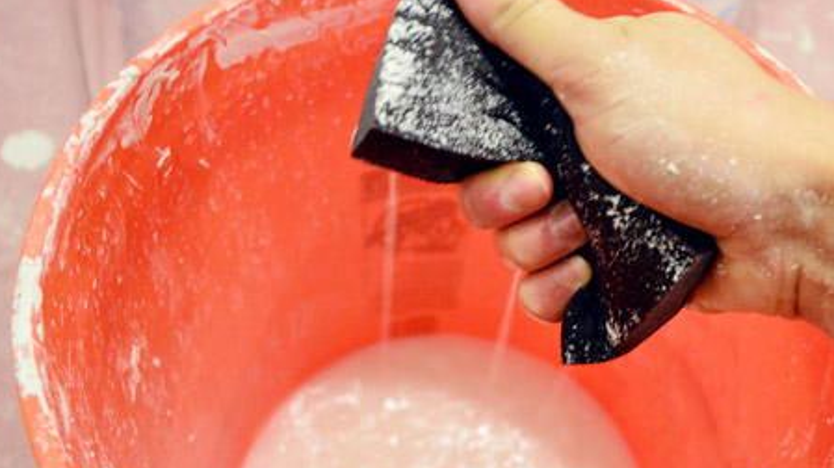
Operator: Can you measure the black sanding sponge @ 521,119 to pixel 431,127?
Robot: 32 mm.
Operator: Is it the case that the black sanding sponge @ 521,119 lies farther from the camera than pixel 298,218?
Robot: No.
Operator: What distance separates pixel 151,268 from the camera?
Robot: 351 mm.
